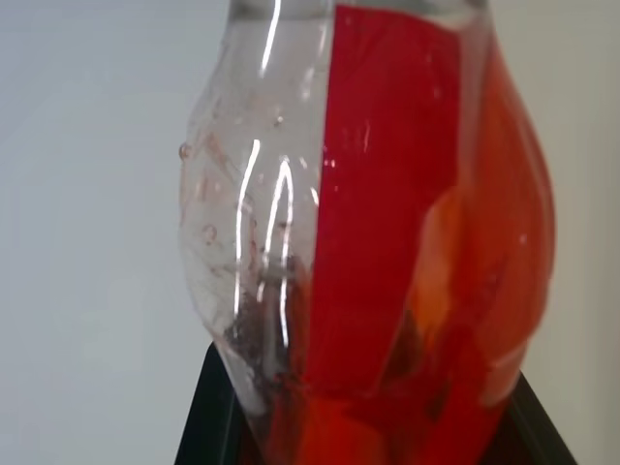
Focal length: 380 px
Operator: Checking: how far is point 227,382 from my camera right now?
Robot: The camera is 67 millimeters from point 227,382.
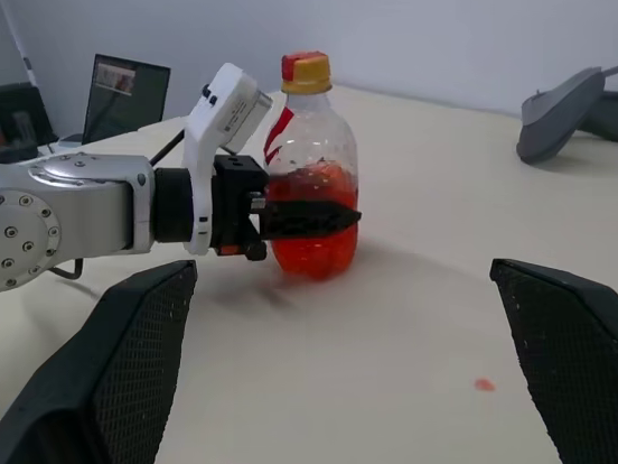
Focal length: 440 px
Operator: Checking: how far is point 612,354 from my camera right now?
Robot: The camera is 66 millimeters from point 612,354.
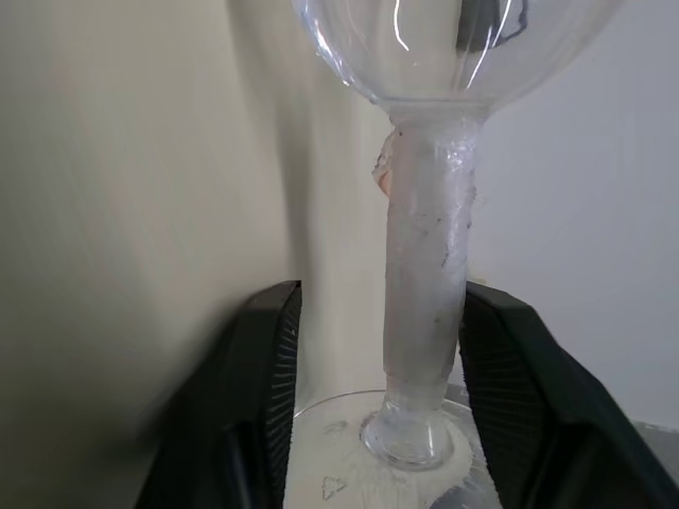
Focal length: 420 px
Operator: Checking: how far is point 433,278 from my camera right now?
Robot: The camera is 86 millimeters from point 433,278.
